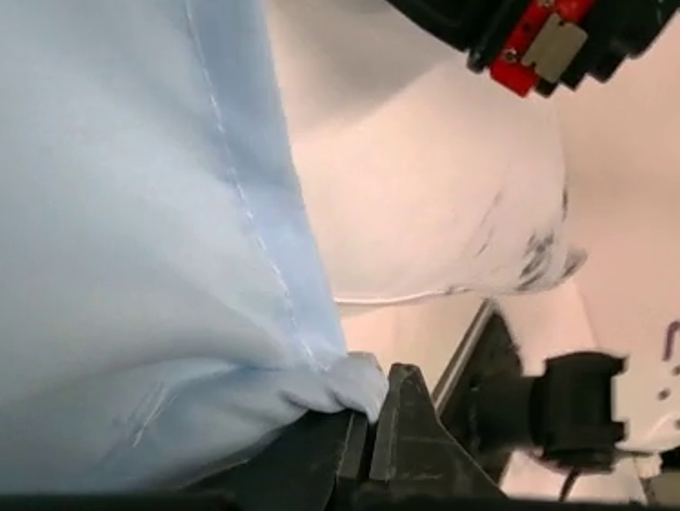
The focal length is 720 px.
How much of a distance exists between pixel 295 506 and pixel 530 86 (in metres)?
0.081

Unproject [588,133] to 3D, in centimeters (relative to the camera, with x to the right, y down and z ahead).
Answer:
(25.1, -12.3, 71.1)

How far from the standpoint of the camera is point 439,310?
1.917ft

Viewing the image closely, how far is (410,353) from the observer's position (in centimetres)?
54.3

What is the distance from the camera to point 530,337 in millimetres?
710

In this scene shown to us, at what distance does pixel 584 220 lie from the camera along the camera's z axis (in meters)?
0.769

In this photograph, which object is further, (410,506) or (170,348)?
(170,348)

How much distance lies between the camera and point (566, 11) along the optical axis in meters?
0.112

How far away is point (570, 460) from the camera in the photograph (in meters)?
0.513

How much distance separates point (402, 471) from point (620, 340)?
2.712ft

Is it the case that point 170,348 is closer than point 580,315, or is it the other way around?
point 170,348

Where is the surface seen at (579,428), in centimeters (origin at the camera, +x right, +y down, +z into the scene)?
(17.4, 12.6, 50.2)

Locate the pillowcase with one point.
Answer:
(42, 182)

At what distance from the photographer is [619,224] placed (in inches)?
29.64

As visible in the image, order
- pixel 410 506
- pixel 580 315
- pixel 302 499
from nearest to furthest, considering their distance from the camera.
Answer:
pixel 410 506, pixel 302 499, pixel 580 315

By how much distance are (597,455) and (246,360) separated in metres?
0.430

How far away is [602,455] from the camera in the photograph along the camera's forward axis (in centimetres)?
49.2

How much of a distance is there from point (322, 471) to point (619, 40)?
0.080 m
